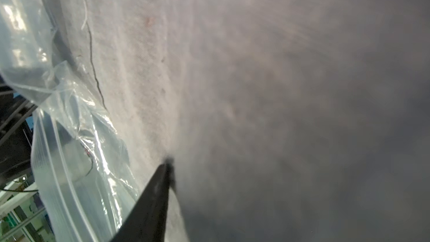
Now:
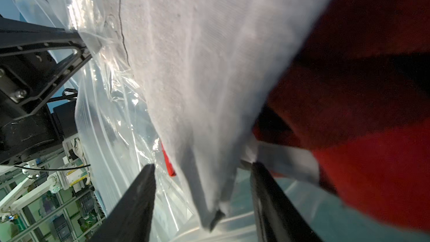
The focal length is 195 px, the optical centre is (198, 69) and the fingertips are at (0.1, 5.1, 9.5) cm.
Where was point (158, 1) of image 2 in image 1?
[136, 70]
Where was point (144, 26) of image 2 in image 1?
[120, 82]
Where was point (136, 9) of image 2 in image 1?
[110, 62]
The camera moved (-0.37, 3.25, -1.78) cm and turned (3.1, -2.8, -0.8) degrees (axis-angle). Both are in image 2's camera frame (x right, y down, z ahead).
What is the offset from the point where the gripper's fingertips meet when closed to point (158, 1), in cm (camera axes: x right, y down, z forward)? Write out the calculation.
Match in image 1: (136, 70)
Lens distortion: small
Without the rotation = (136, 70) rotated by (-3.1, 2.8, 0.8) degrees = (146, 80)
Disparity in y = 80 - 1 = 79 px
Pixels from centre = 80 - 69 = 11 px
Depth = (focal length × move down - pixels from centre × move ahead) / disparity = (195 × 3.25 - 11 × (-1.78)) / 79 = (633.75 - (-19.58)) / 79 = 653.33 / 79 = 8.3 cm
Right of the camera ≈ -1.7 cm
Down from the camera ≈ -2.7 cm
Offset = (right, down, depth) - fingertips = (-1.7, -2.7, 8.3) - (0.1, 5.1, 9.5) = (-1.8, -7.8, -1.2) cm
Between the fingers? no
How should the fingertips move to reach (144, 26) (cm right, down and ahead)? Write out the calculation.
Match in image 1: (120, 82)
Lens distortion: small
Without the rotation = (120, 82) rotated by (-3.1, 2.8, 0.8) degrees = (130, 91)
Disparity in y = 91 - 26 = 65 px
Pixels from centre = 91 - 69 = 22 px
Depth = (focal length × move down - pixels from centre × move ahead) / disparity = (195 × 3.25 - 22 × (-1.78)) / 65 = (633.75 - (-39.16)) / 65 = 672.91 / 65 = 10.4 cm
Right of the camera = (x - centre x) × depth / focal length = (144 - 198) × 10.4 / 195 = -2.9 cm
Down from the camera = (y - centre y) × depth / focal length = (26 - 69) × 10.4 / 195 = -2.3 cm
Offset = (right, down, depth) - fingertips = (-2.9, -2.3, 10.4) - (0.1, 5.1, 9.5) = (-3.0, -7.4, 0.9) cm
Between the fingers? no
